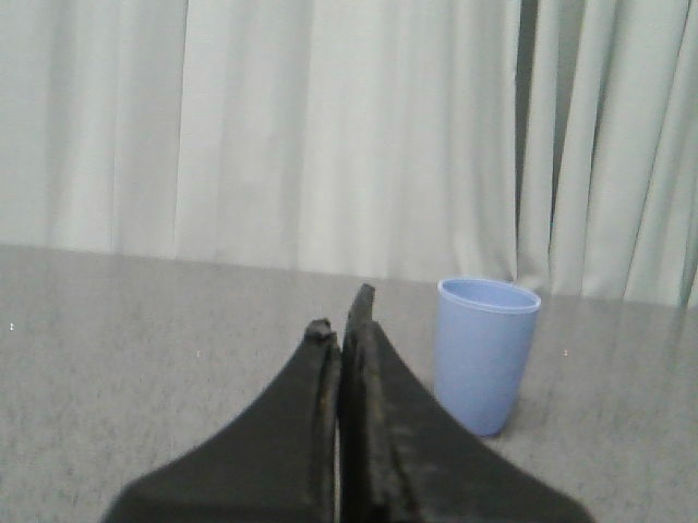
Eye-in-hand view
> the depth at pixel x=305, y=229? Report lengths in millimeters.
About 815 millimeters.
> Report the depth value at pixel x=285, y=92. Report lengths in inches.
Pixel x=285, y=92 sits about 30.3 inches away.
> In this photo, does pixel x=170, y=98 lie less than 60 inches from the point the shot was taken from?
Yes.
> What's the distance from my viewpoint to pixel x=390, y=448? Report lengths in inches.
2.8 inches.
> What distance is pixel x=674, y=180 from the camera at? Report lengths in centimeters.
It's 82.2 centimeters away.
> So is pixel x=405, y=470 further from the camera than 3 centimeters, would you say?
Yes.
